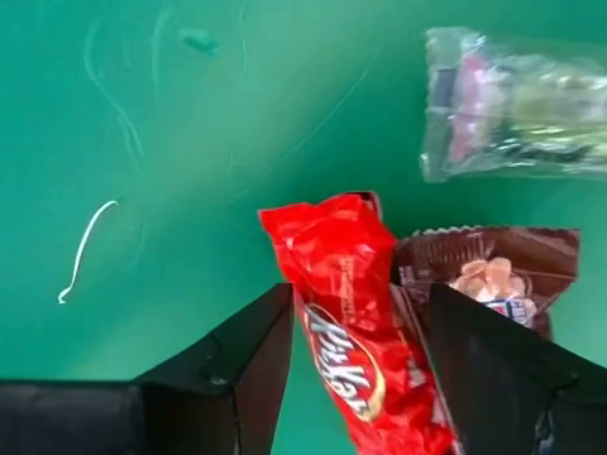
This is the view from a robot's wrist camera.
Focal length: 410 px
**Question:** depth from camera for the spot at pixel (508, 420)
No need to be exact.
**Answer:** About 0.06 m.

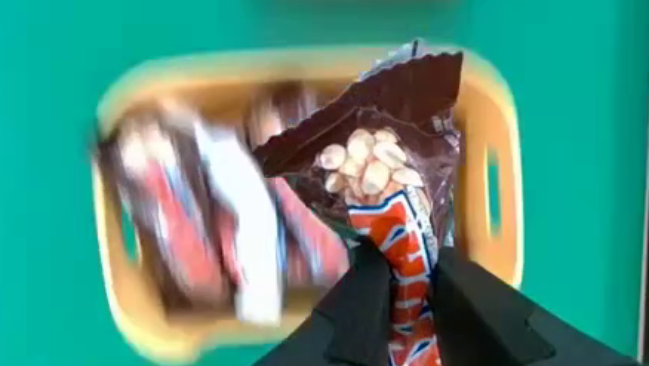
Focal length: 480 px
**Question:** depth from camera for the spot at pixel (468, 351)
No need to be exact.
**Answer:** About 0.07 m.

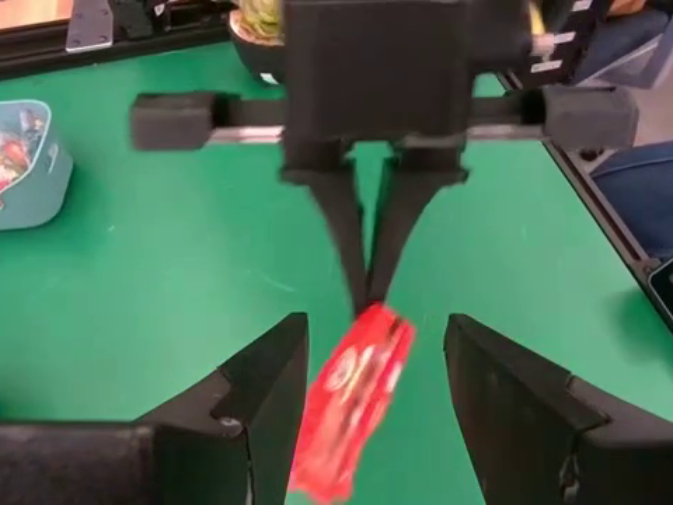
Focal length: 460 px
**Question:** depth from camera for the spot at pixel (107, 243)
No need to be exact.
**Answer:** About 0.37 m.

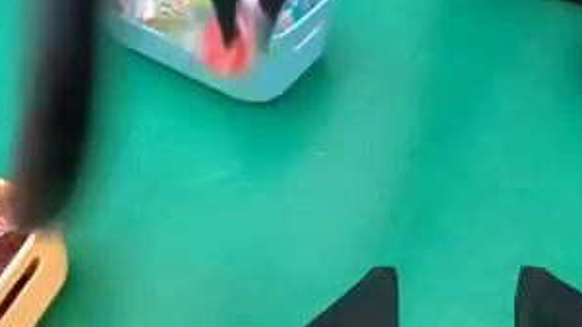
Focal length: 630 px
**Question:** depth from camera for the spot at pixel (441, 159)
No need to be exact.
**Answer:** About 0.38 m.

